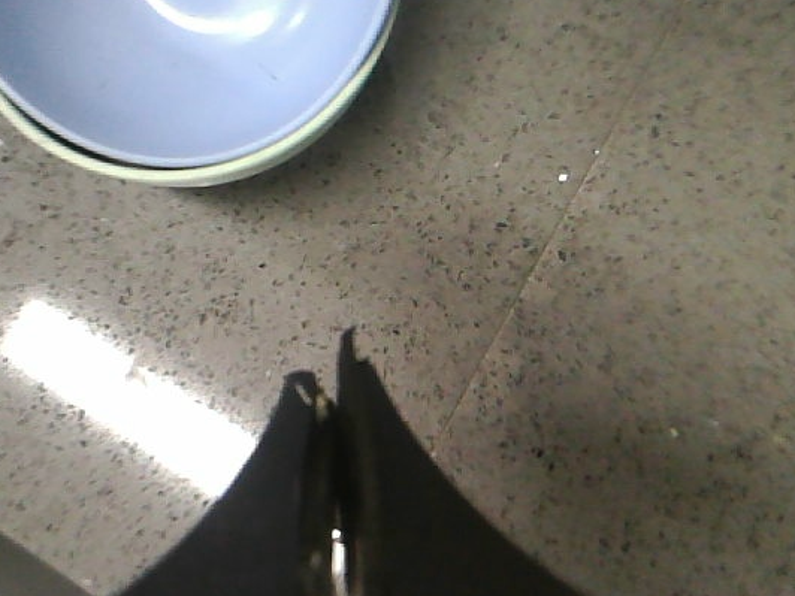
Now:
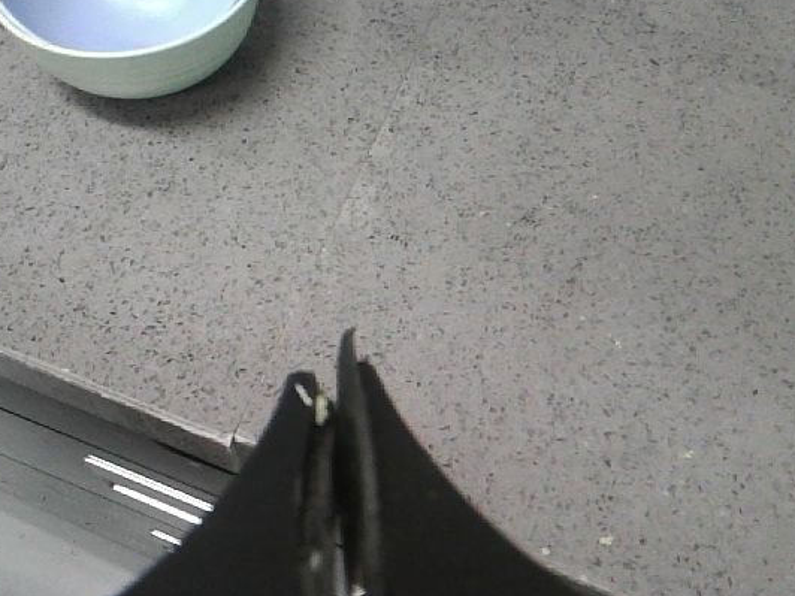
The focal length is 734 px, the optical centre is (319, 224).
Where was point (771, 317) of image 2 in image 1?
out of view
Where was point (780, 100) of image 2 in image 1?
out of view
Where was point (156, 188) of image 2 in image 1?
[211, 310]
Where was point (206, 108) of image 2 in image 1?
[292, 173]
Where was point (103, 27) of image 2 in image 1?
[146, 44]
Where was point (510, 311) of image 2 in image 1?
out of view
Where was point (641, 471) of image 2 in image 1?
out of view
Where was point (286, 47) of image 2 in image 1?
[421, 65]
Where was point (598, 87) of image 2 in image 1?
out of view
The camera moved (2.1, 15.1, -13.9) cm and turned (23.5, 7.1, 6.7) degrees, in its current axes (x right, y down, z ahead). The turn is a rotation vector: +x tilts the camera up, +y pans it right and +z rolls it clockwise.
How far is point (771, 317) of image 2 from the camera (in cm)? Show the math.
In image 1: out of view, so can't triangulate
Estimated depth ≈ 31.5 cm
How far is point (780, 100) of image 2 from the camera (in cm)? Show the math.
In image 1: out of view, so can't triangulate
Estimated depth ≈ 38.5 cm
